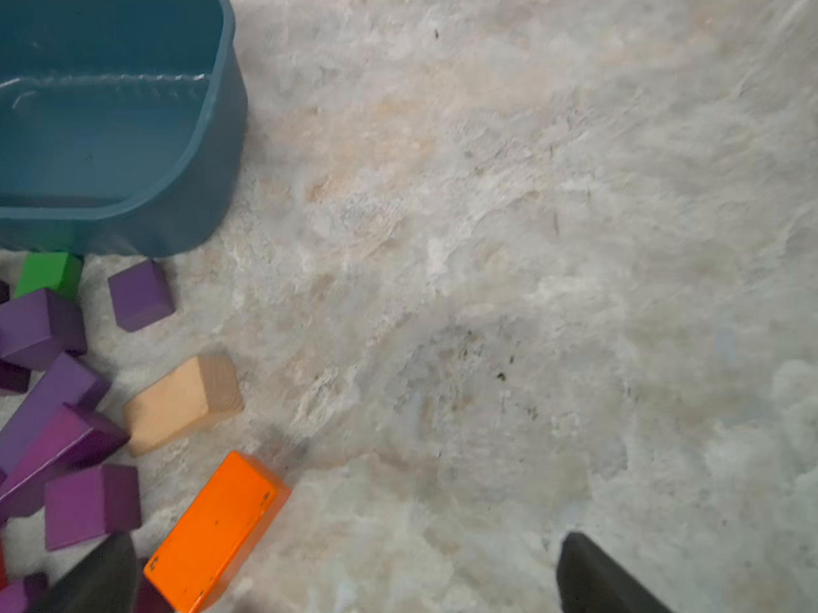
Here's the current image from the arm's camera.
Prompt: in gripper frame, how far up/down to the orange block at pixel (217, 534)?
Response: Down: 0.094 m.

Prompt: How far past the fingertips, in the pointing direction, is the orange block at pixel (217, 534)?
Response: 0.076 m.

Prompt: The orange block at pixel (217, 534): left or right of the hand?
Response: Left.

